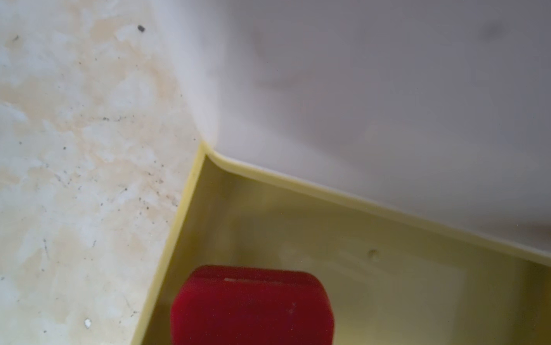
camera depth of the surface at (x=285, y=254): 139mm
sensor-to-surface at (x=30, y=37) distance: 146mm
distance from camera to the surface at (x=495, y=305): 148mm
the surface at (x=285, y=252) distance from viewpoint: 139mm
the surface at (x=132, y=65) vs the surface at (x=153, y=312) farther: the surface at (x=132, y=65)
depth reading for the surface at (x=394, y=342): 138mm
